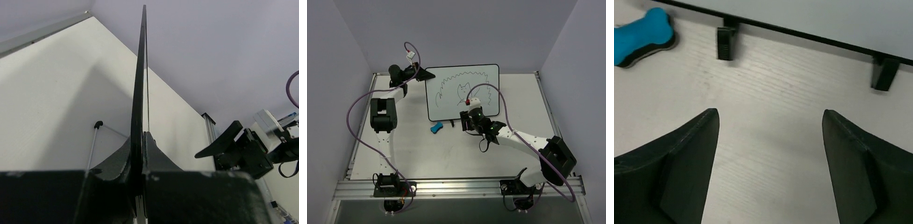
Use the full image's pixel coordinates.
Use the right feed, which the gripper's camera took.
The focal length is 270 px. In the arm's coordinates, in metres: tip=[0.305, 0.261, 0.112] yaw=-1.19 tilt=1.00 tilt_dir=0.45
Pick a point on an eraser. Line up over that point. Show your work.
Eraser: at (638, 37)
Spot straight below the gripper: (778, 111)
Gap right in the picture ≈ -0.135 m
Gap up in the picture ≈ 0.070 m
Picture right, in the arm's axes = (cos(yaw), sin(yaw)) = (cos(-1.19), sin(-1.19)) = (0.372, -0.928)
Picture up, in the arm's axes = (-sin(yaw), cos(yaw)) = (0.928, 0.372)
Move = gap right × picture right + gap up × picture up = -0.135 × (0.372, -0.928) + 0.070 × (0.928, 0.372) = (0.015, 0.151) m
Target = tip + move = (0.305, 0.261) + (0.015, 0.151) = (0.320, 0.412) m
Distance to move = √(0.015² + 0.151²) = 0.152 m
Lined up already (within 0.02 m)? 0.152 ≥ 0.02, so no
